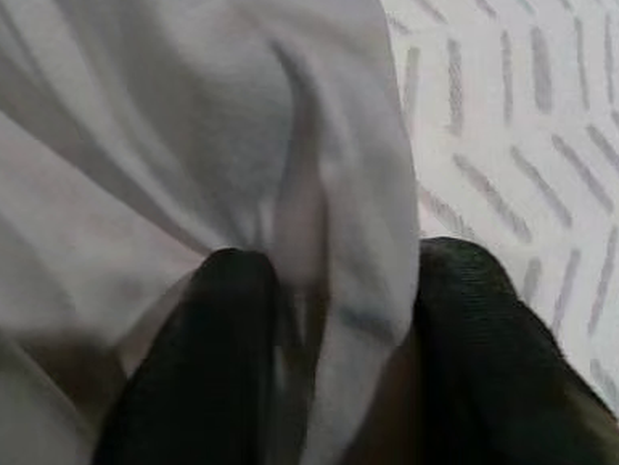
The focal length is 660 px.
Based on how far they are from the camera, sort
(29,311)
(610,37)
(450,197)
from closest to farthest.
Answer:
(29,311) → (450,197) → (610,37)

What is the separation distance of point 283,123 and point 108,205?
1.38 inches

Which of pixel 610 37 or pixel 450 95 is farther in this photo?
pixel 610 37

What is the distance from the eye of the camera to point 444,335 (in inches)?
2.73

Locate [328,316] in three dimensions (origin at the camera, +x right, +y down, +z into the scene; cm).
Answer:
(0.2, 1.0, 8.0)

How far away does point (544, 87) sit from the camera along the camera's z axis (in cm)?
20.5

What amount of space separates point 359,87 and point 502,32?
5.10 inches

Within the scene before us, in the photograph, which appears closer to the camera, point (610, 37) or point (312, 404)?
point (312, 404)

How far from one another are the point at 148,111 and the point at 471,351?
61mm

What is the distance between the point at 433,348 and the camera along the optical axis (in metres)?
0.071

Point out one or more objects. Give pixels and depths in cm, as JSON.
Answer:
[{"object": "blanket", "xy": [306, 176], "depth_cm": 8.7}]

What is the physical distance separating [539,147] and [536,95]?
0.017 m

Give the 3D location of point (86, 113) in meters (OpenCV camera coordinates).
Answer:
(-0.035, -0.019, 0.100)

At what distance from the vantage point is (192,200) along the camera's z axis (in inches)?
4.11

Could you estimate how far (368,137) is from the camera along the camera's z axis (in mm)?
86

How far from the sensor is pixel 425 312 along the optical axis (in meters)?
0.074

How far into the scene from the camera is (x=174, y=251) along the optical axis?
0.108 m

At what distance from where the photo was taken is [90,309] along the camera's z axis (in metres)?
0.102
